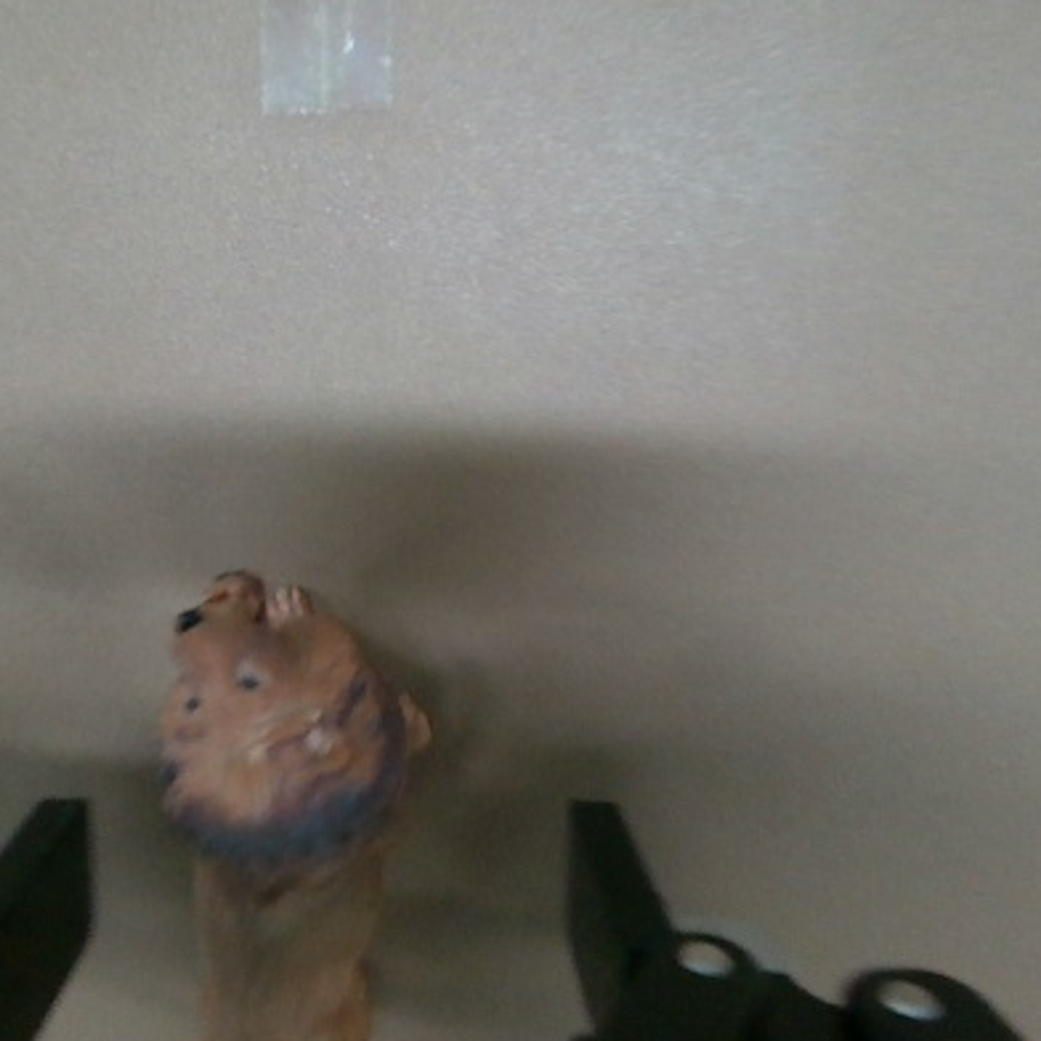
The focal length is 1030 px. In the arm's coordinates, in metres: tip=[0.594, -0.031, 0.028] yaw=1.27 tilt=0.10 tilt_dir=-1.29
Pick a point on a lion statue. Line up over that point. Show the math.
Lion statue: at (288, 790)
Spot straight below the gripper: (328, 841)
Gap right in the image ≈ 0.002 m
Gap up in the image ≈ 0.028 m
Image right, in the arm's axes = (cos(yaw), sin(yaw)) = (cos(1.27), sin(1.27)) = (0.296, 0.955)
Image up, in the arm's axes = (-sin(yaw), cos(yaw)) = (-0.955, 0.296)
Move = gap right × image right + gap up × image up = 0.002 × (0.296, 0.955) + 0.028 × (-0.955, 0.296) = (-0.026, 0.010) m
Goal = tip + move = (0.594, -0.031) + (-0.026, 0.010) = (0.568, -0.021) m
Distance to move = √((-0.026)² + 0.010²) = 0.028 m
Lined up to begin with (within 0.02 m)? 0.028 ≥ 0.02, so no
